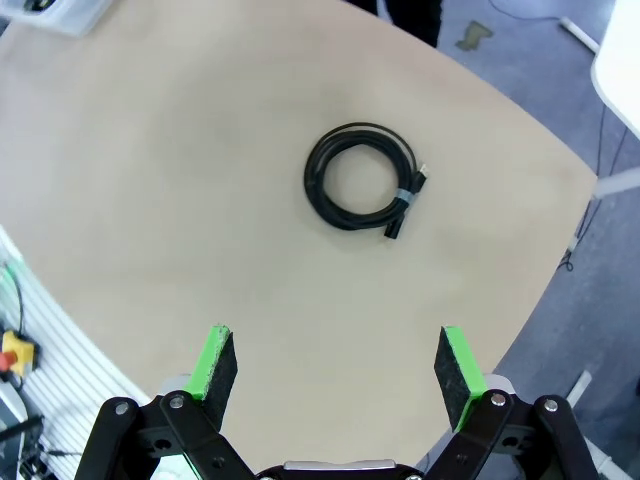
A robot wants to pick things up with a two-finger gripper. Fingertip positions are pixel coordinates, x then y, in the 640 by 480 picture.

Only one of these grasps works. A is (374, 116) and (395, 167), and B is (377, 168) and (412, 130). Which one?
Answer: B

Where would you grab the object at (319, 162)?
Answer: [[386, 178], [434, 184]]

